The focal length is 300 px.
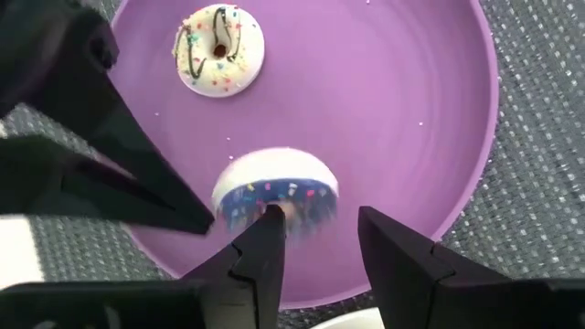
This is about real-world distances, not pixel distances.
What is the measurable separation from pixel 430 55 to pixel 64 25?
5.45 inches

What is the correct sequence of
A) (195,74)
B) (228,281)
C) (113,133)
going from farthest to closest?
(195,74) > (113,133) > (228,281)

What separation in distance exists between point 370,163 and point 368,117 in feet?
0.075

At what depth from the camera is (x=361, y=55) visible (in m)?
0.149

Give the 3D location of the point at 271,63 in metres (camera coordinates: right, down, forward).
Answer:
(-0.012, -0.055, 0.158)

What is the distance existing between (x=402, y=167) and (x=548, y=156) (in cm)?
6.7

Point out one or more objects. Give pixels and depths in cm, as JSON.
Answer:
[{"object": "purple plate", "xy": [401, 109], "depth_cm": 14.3}]

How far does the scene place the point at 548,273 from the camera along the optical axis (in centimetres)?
13.2

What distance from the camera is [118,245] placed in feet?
0.580

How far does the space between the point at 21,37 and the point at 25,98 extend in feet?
0.044

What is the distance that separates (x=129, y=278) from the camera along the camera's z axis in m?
0.174

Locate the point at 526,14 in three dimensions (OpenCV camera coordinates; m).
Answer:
(0.113, -0.074, 0.142)

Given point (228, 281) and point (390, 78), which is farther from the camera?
point (390, 78)

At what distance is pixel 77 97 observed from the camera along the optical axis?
77mm

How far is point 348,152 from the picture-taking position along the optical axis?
0.485 ft

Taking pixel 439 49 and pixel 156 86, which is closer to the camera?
pixel 439 49

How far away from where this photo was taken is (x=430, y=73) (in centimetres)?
13.8

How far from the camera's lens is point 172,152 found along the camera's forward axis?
0.539ft
